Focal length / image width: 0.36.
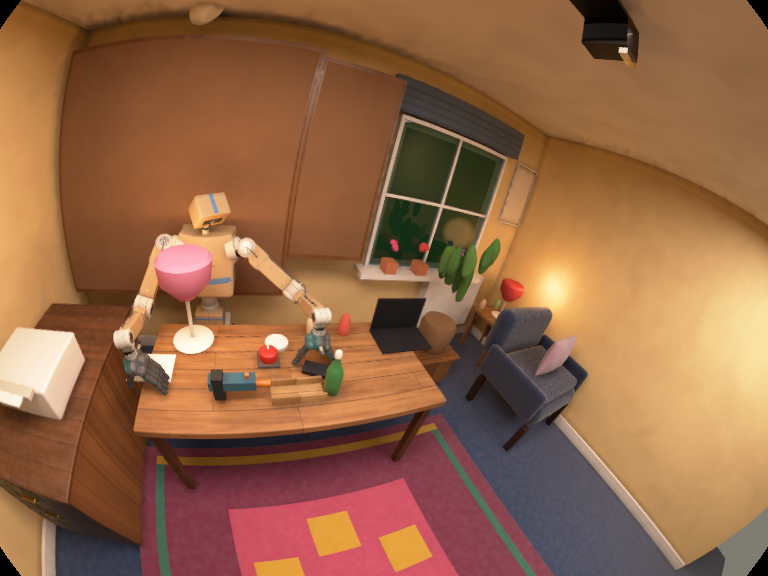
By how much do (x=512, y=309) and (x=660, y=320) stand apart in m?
1.33

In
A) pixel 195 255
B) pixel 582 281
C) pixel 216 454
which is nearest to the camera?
pixel 195 255

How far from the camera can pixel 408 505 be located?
134.3 cm

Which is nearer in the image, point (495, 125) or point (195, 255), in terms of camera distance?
point (195, 255)

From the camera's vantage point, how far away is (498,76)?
1412mm

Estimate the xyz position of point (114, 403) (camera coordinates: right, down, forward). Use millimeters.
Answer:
(-1380, 591, 861)

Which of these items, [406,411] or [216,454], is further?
[216,454]

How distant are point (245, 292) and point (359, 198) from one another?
3.317ft

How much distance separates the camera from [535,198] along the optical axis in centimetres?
259.1

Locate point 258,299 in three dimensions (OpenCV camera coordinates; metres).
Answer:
(-1.013, 0.093, 2.098)

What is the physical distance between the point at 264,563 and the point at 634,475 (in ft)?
9.46

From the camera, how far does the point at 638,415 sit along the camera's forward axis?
1.48m

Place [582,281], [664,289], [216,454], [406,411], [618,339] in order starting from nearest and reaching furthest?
[406,411] < [216,454] < [664,289] < [618,339] < [582,281]

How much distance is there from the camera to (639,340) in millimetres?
1594

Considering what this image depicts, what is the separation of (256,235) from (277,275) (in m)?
0.44

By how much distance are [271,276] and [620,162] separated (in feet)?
9.51

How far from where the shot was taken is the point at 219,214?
45.44 inches

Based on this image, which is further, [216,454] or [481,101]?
[481,101]

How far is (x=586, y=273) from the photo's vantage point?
2100 mm

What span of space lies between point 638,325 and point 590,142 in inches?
66.41

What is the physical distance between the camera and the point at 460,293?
7.188 feet

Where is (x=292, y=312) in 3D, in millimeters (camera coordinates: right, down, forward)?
(-780, 209, 2290)

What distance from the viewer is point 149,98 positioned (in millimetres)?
896
